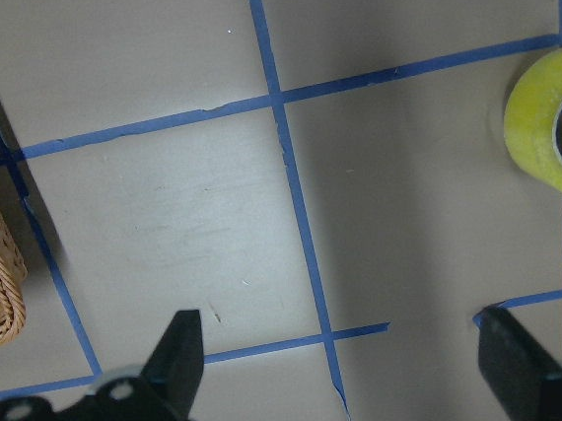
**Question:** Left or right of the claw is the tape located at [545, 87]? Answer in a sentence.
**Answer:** In the photo, the tape located at [545, 87] is found to the right of the gripper.

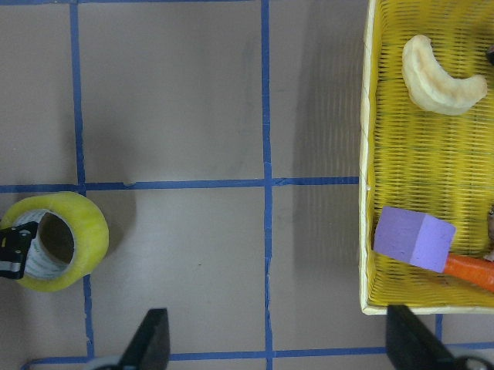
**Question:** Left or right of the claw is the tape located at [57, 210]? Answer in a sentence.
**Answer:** In the photo, the tape located at [57, 210] is found to the left of the gripper.

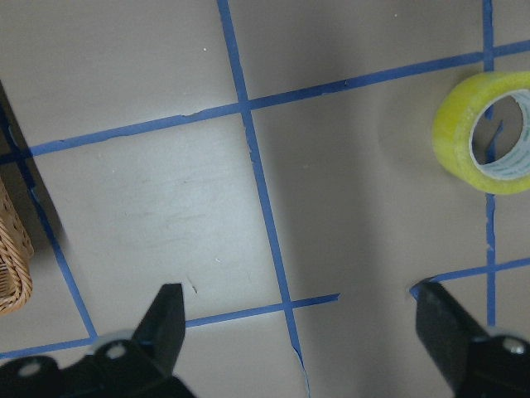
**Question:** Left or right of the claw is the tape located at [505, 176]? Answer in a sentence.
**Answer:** In the photo, the tape located at [505, 176] is found to the right of the gripper.

